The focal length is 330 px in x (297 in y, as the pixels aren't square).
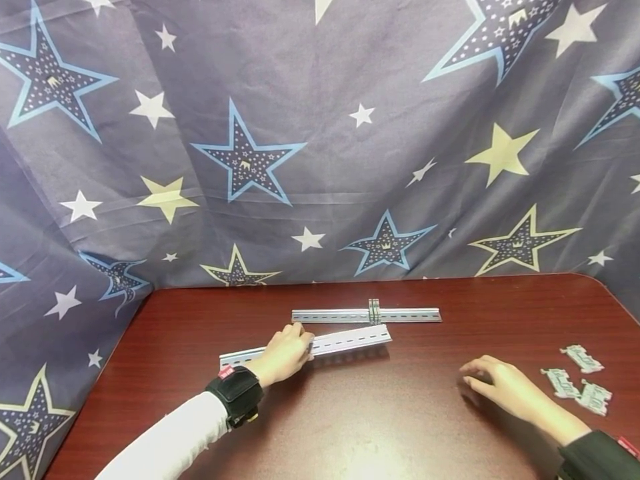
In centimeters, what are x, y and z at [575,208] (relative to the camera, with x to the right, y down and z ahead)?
(45.2, -6.2, 62.0)

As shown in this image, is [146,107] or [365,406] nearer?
[146,107]

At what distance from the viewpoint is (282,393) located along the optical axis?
1.849 ft

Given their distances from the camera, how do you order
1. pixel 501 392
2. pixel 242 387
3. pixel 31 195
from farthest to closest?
pixel 31 195
pixel 501 392
pixel 242 387

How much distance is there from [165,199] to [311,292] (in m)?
0.39

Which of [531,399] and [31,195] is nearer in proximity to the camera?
[531,399]

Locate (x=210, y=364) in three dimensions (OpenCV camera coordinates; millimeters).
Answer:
(-215, 272, 622)

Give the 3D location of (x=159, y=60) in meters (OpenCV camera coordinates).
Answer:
(-0.224, -0.278, 0.438)

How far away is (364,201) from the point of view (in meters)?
0.54

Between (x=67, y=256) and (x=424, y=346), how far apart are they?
2.113 ft

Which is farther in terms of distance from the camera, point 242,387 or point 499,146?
point 499,146

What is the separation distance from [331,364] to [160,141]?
52.4cm

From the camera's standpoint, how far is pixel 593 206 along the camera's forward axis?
608mm

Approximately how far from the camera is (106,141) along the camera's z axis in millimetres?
514

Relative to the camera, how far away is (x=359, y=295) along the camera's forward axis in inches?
29.46

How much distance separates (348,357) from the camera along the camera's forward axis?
23.91 inches

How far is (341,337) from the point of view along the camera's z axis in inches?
22.82

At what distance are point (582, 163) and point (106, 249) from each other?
0.86 m

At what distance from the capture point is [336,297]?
749mm

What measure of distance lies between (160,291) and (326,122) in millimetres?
614

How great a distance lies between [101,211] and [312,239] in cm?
40.3

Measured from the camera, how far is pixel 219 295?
0.77 meters

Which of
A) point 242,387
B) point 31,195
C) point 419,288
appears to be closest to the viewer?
point 242,387
